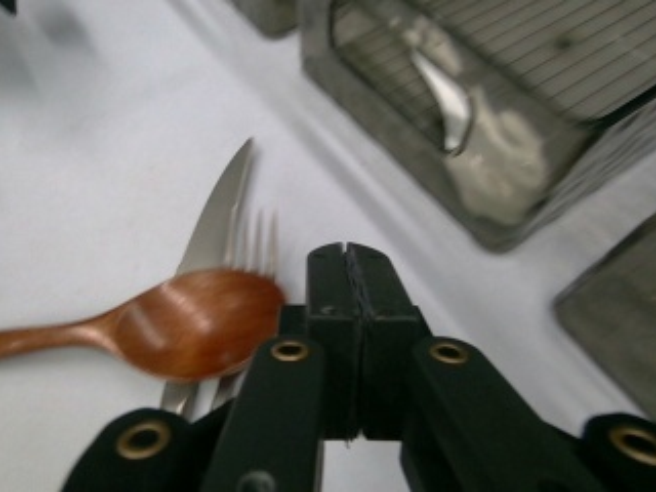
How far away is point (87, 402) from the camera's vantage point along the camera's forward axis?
0.16 metres

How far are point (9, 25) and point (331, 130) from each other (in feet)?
0.75

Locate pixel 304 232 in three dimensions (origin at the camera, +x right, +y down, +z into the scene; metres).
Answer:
(-0.011, -0.006, 0.195)

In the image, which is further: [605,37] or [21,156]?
[605,37]

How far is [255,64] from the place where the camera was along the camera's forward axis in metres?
0.25

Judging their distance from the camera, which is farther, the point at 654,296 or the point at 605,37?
the point at 605,37

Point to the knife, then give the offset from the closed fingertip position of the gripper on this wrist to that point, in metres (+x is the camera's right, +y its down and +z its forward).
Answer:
[218, 220], offset (-0.049, -0.018, 0.079)

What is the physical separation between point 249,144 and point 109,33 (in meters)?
0.14

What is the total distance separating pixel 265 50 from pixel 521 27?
0.15 metres

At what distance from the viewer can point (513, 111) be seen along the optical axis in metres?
0.14

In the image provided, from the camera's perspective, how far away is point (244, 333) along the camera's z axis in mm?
151

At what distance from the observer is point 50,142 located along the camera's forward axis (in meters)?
0.22

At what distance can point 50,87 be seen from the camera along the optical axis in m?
0.24

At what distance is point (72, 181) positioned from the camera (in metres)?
0.21

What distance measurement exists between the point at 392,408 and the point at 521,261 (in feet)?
0.44

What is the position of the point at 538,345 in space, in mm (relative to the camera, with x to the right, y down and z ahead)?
(78, 37, 171)

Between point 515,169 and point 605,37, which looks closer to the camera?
point 515,169

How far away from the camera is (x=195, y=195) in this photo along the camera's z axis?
20.6cm
